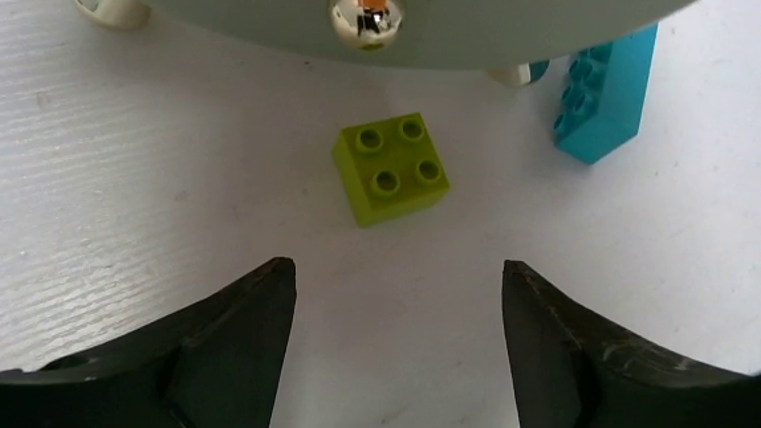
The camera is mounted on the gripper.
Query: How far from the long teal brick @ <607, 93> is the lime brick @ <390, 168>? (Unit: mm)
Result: 96 mm.
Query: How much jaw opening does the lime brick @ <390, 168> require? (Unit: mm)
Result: 35 mm.
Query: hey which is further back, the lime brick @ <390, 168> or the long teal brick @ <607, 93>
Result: The long teal brick.
